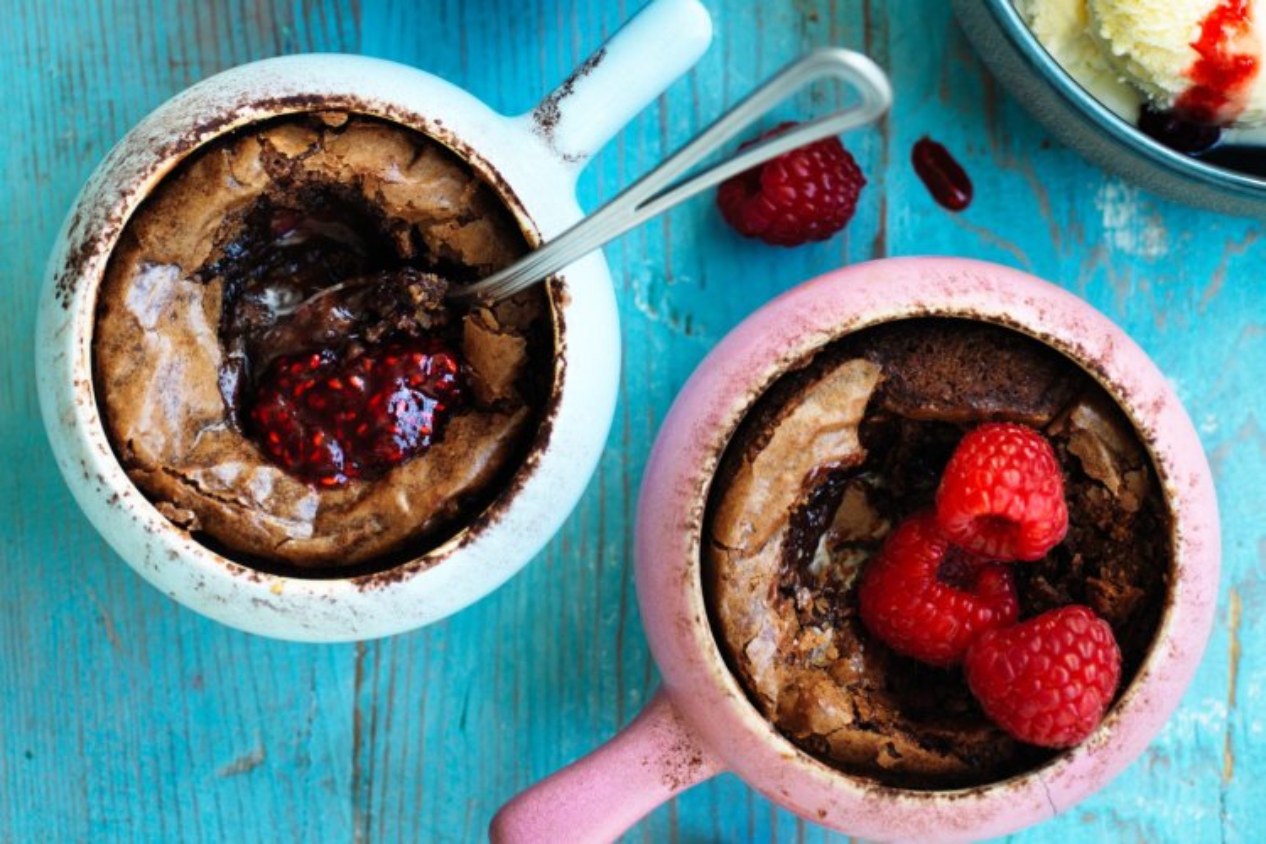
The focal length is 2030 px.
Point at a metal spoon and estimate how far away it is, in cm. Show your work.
Pixel: (689, 156)
Edges: (449, 297), (875, 64)
Apparent size = √((875 - 449)² + (297 - 64)²) = 486 px
True size ≈ 7.9 cm
Depth = focal length × true size / apparent size = 2030 × 7.9 / 486 = 33.0 cm
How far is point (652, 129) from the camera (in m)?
0.442
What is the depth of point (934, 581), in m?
0.383
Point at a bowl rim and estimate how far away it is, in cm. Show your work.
Pixel: (78, 328)
Edges: (296, 637), (311, 54)
Apparent size = √((311 - 296)² + (637 - 54)²) = 583 px
True size ≈ 10.4 cm
Depth = focal length × true size / apparent size = 2030 × 10.4 / 583 = 36.2 cm
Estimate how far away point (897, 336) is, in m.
0.374
